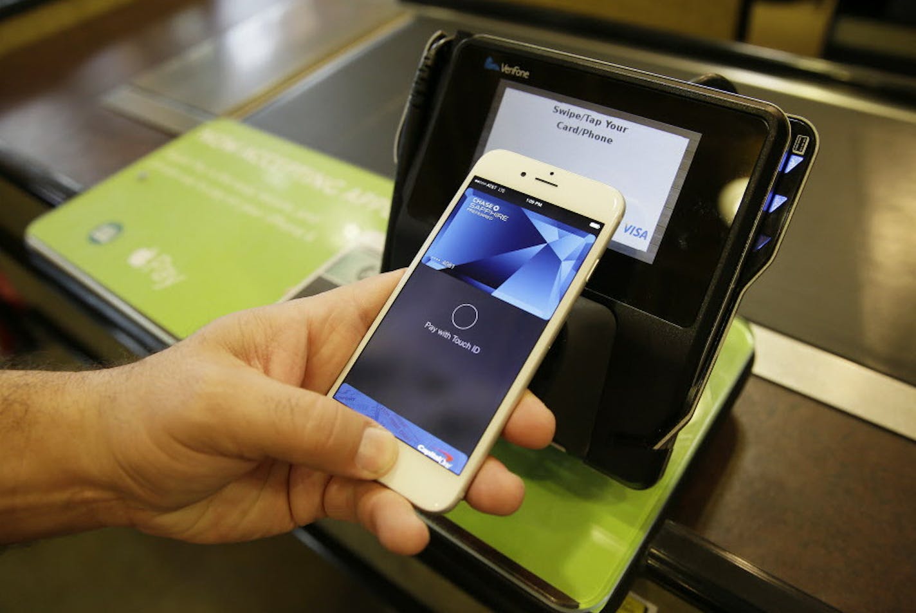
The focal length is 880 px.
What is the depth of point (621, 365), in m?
0.358
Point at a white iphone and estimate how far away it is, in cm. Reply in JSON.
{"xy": [477, 318], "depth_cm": 36.5}
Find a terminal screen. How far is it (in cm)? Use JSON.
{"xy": [598, 155], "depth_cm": 37.4}
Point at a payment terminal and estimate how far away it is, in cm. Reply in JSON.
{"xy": [658, 246], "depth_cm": 35.4}
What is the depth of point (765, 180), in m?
0.336
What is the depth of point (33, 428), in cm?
37.8
